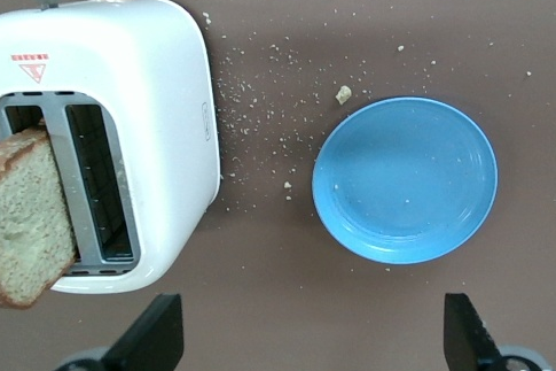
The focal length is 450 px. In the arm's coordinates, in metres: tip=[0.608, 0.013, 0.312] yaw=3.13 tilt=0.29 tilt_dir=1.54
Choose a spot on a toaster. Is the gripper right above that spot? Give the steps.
Toaster: at (134, 118)
Going straight down, the gripper lands at: (333, 82)
Gap right in the image ~ -0.134 m
Gap up in the image ~ 0.019 m (measured parallel to the ground, though from here the point appears below the landing spot)
Image right, in the arm's axes = (cos(yaw), sin(yaw)) = (cos(3.13), sin(3.13)) = (-1.000, 0.012)
Image up, in the arm's axes = (-sin(yaw), cos(yaw)) = (-0.012, -1.000)
Move = gap right * image right + gap up * image up = -0.134 * (-1.000, 0.012) + 0.019 * (-0.012, -1.000) = (0.134, -0.021) m
Target = tip + move = (0.608, 0.013) + (0.134, -0.021) = (0.742, -0.008) m
Length of the move = sqrt(0.134**2 + (-0.021)**2) = 0.136 m
Lined up (within 0.02 m)? 0.136 >= 0.02, so no
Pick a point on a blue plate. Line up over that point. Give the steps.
Blue plate: at (407, 179)
Going straight down, the gripper lands at: (333, 82)
Gap right in the image ~ 0.078 m
Gap up in the image ~ -0.109 m
Image right, in the arm's axes = (cos(yaw), sin(yaw)) = (cos(3.13), sin(3.13)) = (-1.000, 0.012)
Image up, in the arm's axes = (-sin(yaw), cos(yaw)) = (-0.012, -1.000)
Move = gap right * image right + gap up * image up = 0.078 * (-1.000, 0.012) + (-0.109) * (-0.012, -1.000) = (-0.077, 0.110) m
Target = tip + move = (0.608, 0.013) + (-0.077, 0.110) = (0.531, 0.123) m
Length of the move = sqrt((-0.077)**2 + 0.110**2) = 0.134 m
Lined up already (within 0.02 m)? 0.134 >= 0.02, so no
